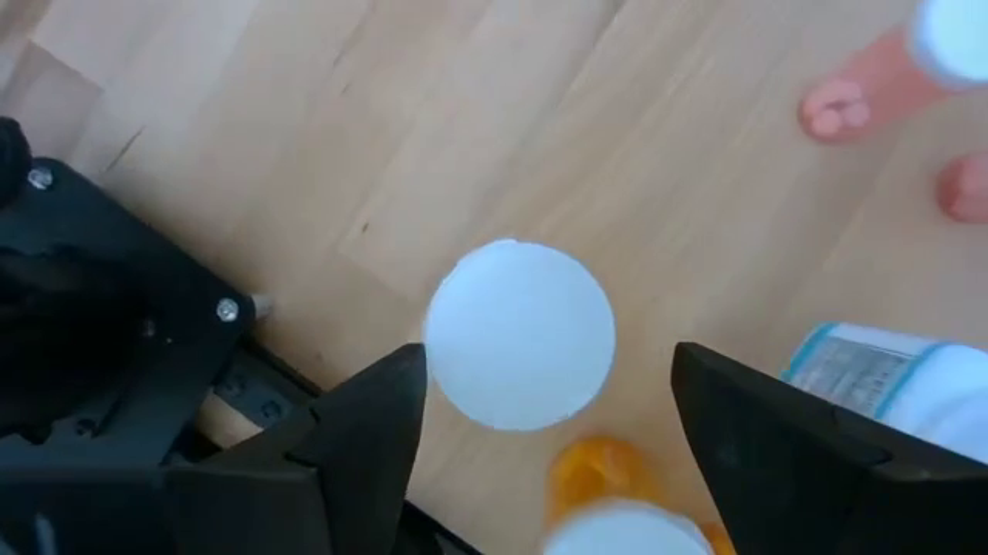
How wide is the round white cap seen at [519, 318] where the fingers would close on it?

approximately 4.5 cm

